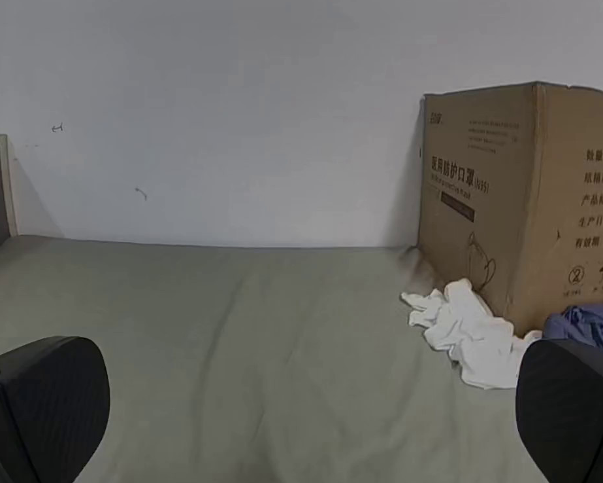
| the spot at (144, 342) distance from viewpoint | 26.1 in |
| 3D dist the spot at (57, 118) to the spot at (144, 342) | 36.6 in |
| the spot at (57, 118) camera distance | 42.6 in |
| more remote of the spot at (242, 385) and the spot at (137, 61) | The spot at (137, 61) |
